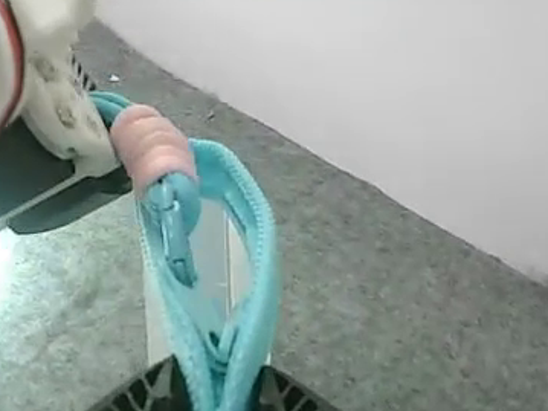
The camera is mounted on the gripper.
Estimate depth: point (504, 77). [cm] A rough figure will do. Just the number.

42

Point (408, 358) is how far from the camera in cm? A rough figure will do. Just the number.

38

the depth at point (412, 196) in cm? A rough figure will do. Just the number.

50

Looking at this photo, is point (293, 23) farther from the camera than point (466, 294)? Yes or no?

Yes

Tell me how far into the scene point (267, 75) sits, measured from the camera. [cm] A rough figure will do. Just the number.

54

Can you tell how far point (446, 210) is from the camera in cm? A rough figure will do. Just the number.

48

